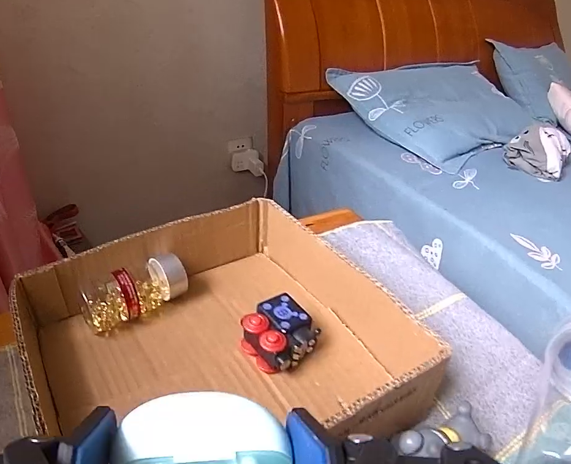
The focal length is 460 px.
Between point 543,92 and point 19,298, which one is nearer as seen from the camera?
point 19,298

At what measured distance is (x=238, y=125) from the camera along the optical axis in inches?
53.89

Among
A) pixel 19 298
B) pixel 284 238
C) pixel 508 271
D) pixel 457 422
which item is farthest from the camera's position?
pixel 508 271

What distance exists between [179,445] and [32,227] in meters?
0.87

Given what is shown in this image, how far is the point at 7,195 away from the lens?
2.436 feet

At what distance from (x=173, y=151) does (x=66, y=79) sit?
38.0cm

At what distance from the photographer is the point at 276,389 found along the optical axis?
0.32 m

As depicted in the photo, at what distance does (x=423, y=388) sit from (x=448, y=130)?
96.8cm

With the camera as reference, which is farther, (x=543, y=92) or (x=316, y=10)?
(x=543, y=92)

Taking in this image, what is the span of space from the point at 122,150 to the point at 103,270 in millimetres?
908

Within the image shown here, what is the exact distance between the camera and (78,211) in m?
1.19

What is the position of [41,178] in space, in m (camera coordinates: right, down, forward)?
(-0.636, -0.162, 1.087)

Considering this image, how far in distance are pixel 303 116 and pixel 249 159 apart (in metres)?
0.24

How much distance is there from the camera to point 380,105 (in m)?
1.16

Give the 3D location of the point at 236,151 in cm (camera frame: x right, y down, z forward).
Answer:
(-14.7, -25.1, 140.3)

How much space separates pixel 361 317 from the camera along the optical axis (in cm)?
35.7

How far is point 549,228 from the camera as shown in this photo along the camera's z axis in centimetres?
83.2

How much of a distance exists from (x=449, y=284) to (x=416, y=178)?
1.745ft

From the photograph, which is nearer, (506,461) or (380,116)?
(506,461)

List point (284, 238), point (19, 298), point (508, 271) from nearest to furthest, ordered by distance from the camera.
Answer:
1. point (19, 298)
2. point (284, 238)
3. point (508, 271)

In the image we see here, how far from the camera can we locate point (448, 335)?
15.86 inches

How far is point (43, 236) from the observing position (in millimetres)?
903

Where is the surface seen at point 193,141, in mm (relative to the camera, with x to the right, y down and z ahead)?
(-260, -270, 1309)
